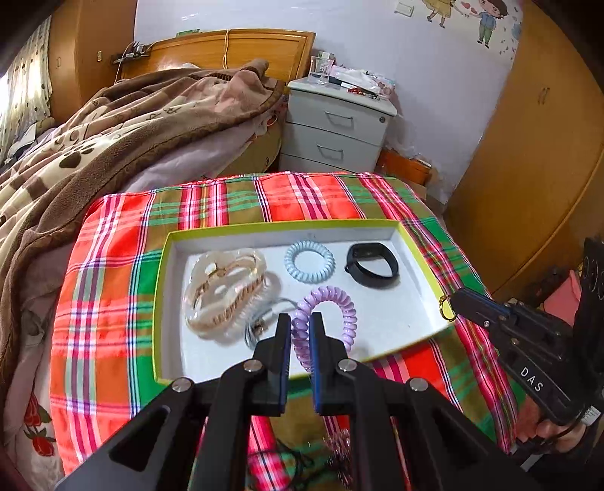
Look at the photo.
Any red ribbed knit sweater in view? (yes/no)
no
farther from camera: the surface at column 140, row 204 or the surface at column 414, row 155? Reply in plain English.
Of the surface at column 140, row 204 and the surface at column 414, row 155, the one with the larger depth is the surface at column 414, row 155.
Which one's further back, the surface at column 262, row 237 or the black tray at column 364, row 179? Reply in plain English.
No black tray in view, so I can't say.
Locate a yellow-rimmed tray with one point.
column 160, row 302
